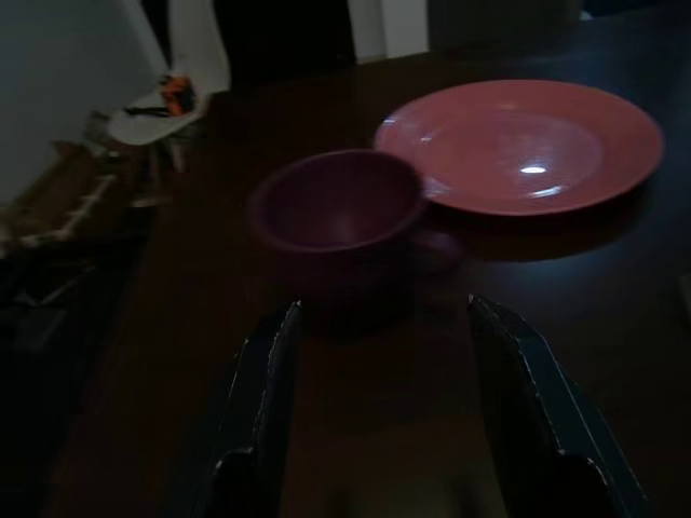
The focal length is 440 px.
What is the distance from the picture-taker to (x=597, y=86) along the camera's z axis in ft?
1.44

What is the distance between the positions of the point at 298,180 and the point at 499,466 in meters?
0.21

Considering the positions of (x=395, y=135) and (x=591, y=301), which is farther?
(x=395, y=135)

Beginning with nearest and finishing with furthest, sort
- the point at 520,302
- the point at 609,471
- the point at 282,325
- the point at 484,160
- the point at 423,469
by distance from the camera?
the point at 609,471 < the point at 282,325 < the point at 423,469 < the point at 520,302 < the point at 484,160

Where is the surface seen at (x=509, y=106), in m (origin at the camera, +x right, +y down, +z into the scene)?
(0.150, -0.146, 0.420)

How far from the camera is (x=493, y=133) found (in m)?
0.40

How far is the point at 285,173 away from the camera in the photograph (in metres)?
0.27

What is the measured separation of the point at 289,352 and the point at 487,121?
0.38 meters

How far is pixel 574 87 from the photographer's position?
40.3 cm

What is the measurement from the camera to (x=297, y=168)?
0.27 metres

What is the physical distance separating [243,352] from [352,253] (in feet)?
0.41

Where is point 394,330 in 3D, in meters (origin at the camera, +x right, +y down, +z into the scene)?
(0.024, 0.041, 0.250)

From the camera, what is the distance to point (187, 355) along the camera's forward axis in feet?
0.86

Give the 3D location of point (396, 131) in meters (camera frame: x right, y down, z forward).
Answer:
(0.041, -0.117, 0.402)

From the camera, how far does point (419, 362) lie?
0.23 meters

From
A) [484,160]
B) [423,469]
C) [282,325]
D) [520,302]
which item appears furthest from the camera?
[484,160]

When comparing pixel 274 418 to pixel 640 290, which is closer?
pixel 274 418

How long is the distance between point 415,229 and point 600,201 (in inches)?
5.72

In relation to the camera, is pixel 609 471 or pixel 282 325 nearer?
pixel 609 471

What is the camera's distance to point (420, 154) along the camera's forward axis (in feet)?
1.26

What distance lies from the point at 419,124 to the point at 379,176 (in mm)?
170

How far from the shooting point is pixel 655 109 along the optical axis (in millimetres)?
387

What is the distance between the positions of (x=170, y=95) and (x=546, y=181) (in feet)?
4.20
